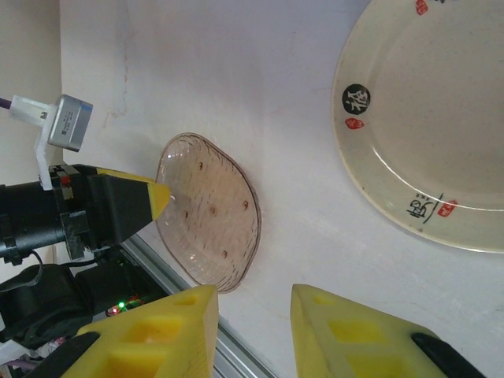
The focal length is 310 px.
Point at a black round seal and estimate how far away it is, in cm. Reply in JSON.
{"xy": [356, 100], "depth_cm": 18.7}
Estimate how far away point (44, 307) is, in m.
0.338
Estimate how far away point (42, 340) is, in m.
0.339
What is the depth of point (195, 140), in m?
0.301
